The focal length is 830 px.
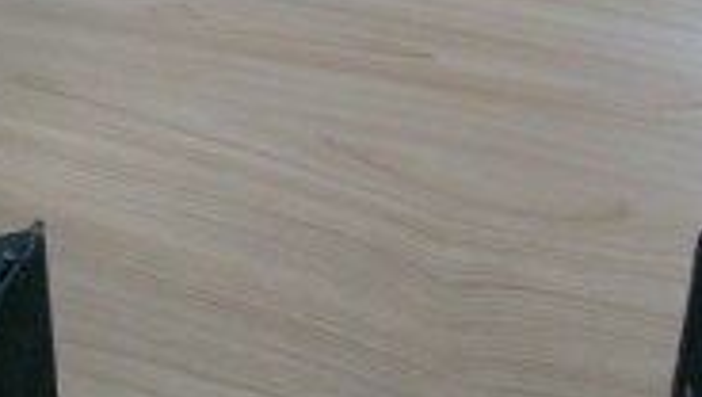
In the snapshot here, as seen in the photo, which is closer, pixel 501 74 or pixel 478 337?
pixel 478 337

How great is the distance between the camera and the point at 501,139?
0.285m

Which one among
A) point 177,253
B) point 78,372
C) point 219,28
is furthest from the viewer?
point 219,28

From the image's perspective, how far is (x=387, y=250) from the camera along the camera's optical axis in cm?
24.7

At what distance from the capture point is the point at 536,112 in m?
0.297

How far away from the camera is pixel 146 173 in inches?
10.39

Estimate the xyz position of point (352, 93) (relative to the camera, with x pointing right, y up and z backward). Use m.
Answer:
(0.000, 0.037, -0.298)

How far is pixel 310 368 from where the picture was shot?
0.712 ft

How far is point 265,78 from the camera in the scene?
0.301 metres

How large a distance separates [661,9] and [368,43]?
0.405 ft

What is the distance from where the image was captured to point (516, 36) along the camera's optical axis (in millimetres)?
328

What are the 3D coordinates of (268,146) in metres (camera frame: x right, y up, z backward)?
(-0.028, 0.017, -0.276)

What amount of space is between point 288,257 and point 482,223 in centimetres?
6.1

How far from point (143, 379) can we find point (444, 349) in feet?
0.263

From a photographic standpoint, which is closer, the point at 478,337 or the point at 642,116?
the point at 478,337

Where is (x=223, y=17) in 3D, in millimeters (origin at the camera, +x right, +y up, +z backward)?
(-51, 72, -326)

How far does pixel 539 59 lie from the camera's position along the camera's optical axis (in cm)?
31.9

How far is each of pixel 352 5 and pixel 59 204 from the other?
148 mm

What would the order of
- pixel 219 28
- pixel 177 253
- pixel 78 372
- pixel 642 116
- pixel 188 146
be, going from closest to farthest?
pixel 78 372 < pixel 177 253 < pixel 188 146 < pixel 642 116 < pixel 219 28

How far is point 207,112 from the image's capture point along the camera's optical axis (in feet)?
0.940

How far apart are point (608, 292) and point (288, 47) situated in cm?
14.8

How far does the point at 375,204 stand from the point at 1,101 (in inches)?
5.43

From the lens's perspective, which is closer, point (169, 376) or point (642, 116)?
point (169, 376)
